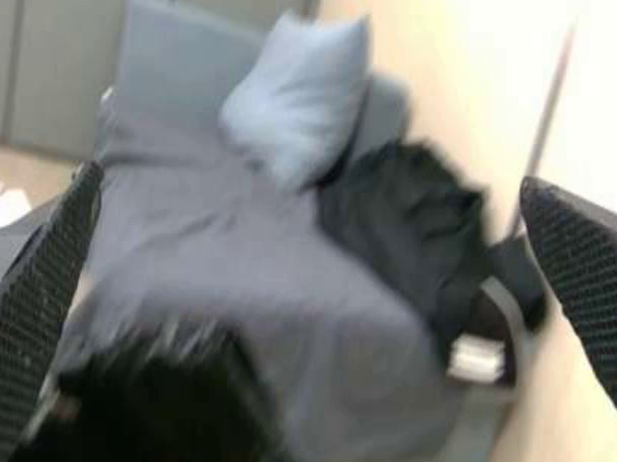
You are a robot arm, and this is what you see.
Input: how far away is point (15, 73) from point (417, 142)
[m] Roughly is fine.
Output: Close to 1.4 metres.
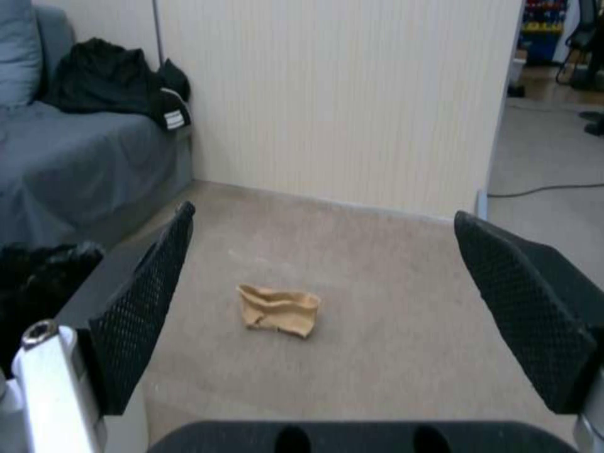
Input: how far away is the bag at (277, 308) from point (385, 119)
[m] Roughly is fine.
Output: Close to 0.7 metres.
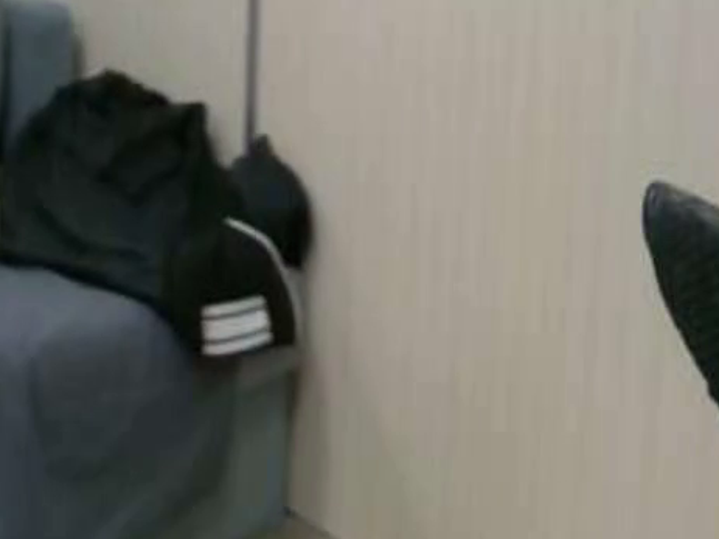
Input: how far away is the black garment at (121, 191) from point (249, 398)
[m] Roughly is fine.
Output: Close to 0.3 metres.
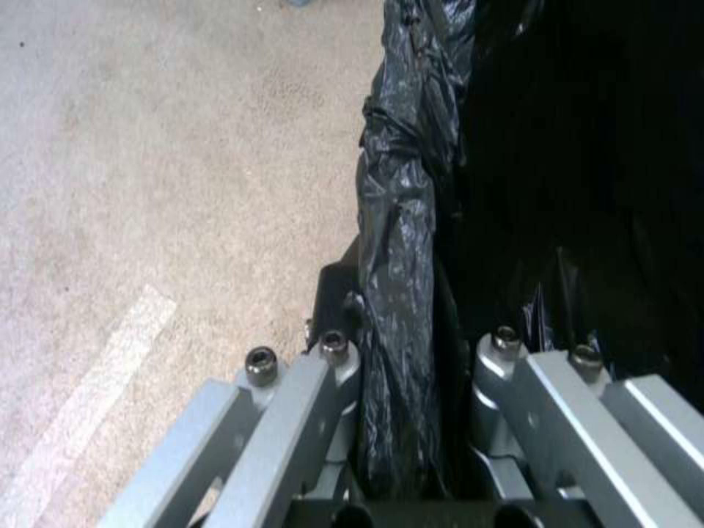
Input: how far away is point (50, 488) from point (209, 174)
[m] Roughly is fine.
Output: Close to 0.3 metres.
